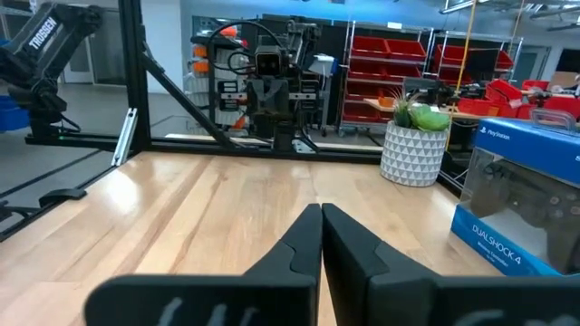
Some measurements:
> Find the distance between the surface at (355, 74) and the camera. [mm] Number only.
4129
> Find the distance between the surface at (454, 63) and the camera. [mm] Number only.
4180
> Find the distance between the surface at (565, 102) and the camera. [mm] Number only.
2463
